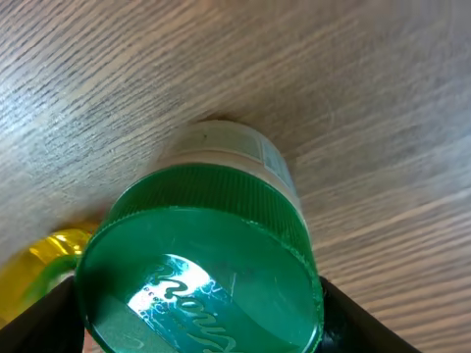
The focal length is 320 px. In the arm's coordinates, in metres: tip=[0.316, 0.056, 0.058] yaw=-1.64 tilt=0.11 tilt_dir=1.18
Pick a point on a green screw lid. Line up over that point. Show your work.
Green screw lid: pixel (197, 259)
Where the gripper would land: (198, 292)
Error right in the picture ≈ 0.001 m
Error up in the picture ≈ 0.020 m
Picture right, in the arm's axes = (cos(yaw), sin(yaw)) = (cos(-1.64), sin(-1.64)) = (-0.069, -0.998)
Picture up, in the arm's axes = (-sin(yaw), cos(yaw)) = (0.998, -0.069)
Move = error right * picture right + error up * picture up = 0.001 * (-0.069, -0.998) + 0.020 * (0.998, -0.069) = (0.020, -0.002) m
Goal = tip + move = (0.316, 0.056) + (0.020, -0.002) = (0.336, 0.054) m
Length of the move = sqrt(0.020^2 + (-0.002)^2) = 0.02010 m
Lined up before the move (within 0.02 m)? 0.02010 >= 0.02, so no
